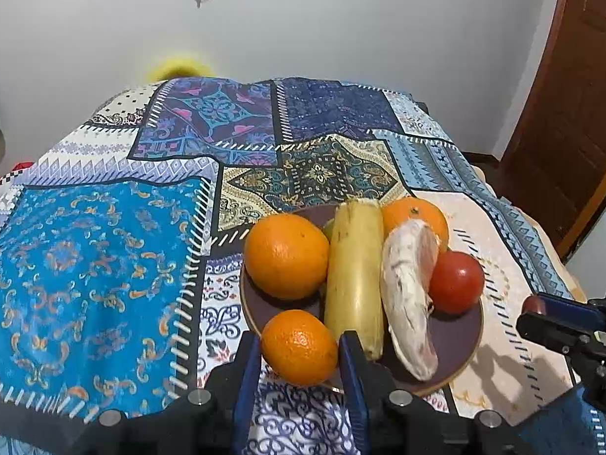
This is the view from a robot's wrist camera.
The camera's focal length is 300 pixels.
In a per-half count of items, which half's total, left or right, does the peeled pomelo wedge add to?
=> right
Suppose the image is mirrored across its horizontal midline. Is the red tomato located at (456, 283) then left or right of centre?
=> right
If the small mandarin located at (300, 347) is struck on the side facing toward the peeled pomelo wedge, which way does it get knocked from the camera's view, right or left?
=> left
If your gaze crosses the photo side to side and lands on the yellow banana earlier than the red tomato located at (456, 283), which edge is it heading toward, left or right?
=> right
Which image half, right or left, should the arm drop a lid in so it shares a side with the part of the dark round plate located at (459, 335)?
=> right
